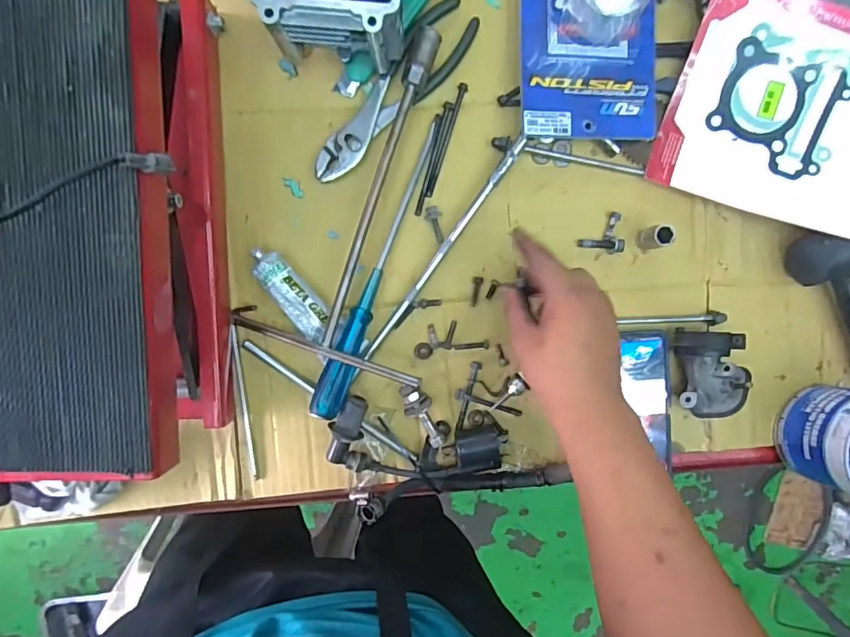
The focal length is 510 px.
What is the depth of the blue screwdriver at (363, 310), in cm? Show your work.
Edge pixels: (438, 116), (318, 419)
True span across the view ≈ 29.5 cm
Span in pixels = √((438 − 318)² + (419 − 116)²) = 326 px
Distance = focal length × true span / span in pixels = 510 × 29.5 / 326 = 46.2 cm
